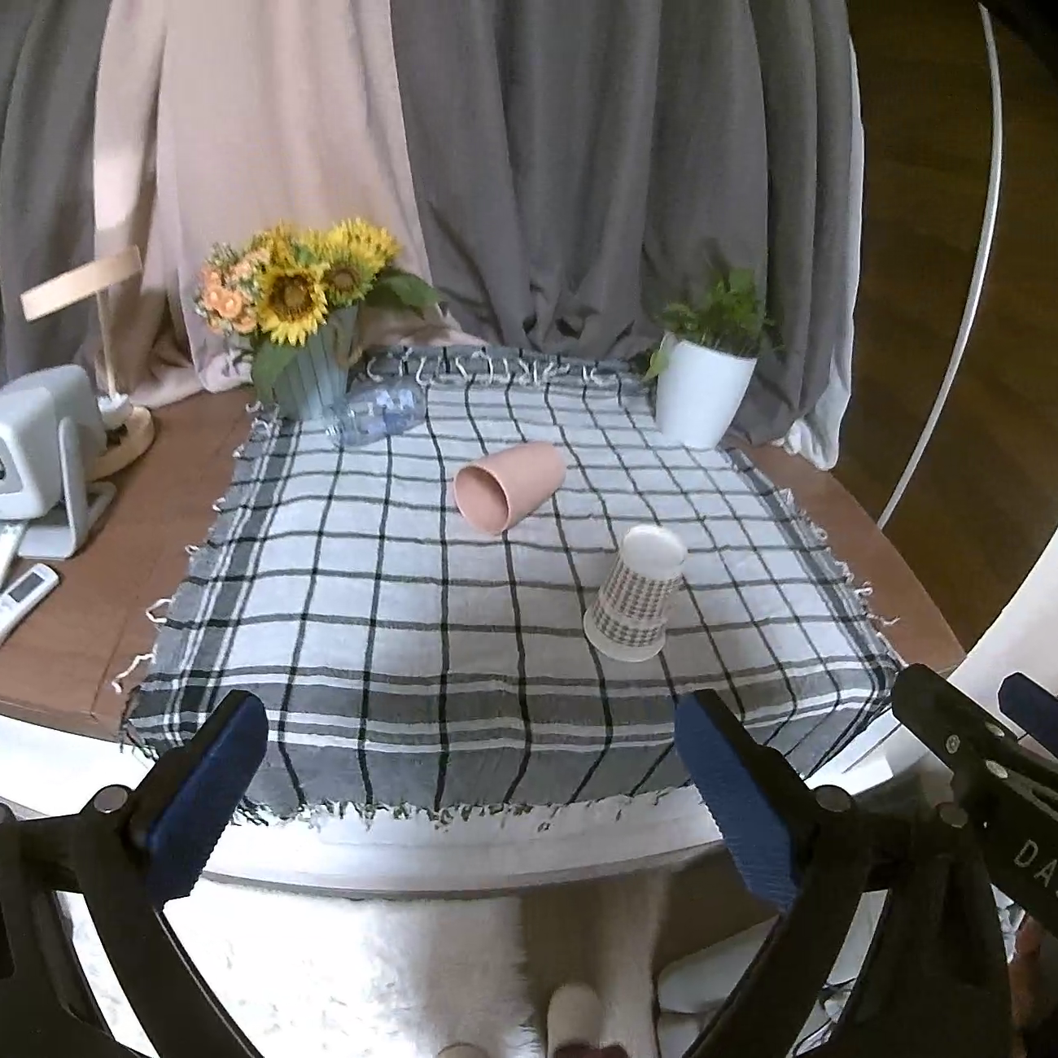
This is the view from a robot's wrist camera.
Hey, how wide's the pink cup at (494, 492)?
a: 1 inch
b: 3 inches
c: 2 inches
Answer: b
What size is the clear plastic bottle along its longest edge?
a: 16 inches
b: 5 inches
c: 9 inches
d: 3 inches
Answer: b
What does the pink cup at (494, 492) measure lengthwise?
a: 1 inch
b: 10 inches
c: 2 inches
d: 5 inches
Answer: d
